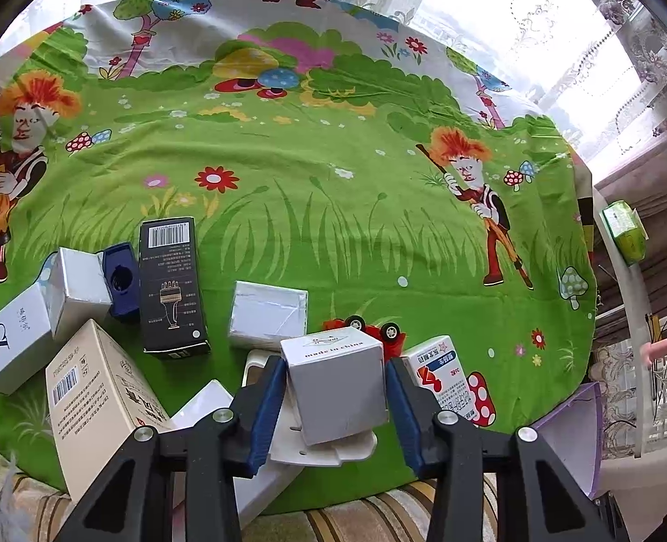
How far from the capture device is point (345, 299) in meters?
0.217

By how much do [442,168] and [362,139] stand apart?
0.119 metres

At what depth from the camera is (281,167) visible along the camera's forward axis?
257 mm

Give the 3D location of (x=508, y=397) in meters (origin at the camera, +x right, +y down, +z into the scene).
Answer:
(0.183, 0.128, 0.228)

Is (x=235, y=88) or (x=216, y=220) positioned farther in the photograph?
(x=235, y=88)

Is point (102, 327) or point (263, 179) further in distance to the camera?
point (263, 179)

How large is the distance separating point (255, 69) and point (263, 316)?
345 mm

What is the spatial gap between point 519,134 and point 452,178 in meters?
0.189

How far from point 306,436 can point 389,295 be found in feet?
0.494

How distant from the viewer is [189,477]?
0.045 metres

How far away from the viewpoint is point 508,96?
0.396 metres

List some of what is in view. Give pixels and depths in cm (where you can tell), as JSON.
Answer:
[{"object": "overturned red toy car", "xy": [370, 330]}, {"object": "small grey box", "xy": [336, 383], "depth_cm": 10.5}, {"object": "black box", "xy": [171, 285], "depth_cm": 14.2}, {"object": "white open carton", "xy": [325, 447], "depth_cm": 10.7}, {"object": "medicine box", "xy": [443, 379], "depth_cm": 17.1}, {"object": "green cartoon cloth", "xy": [338, 202], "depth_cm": 25.8}]

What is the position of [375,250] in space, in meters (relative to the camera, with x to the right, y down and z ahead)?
(0.037, -0.018, 0.247)

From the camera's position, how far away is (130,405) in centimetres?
8.2

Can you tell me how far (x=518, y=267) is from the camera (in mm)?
319

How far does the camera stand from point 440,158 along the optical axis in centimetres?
35.5

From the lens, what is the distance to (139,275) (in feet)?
0.450
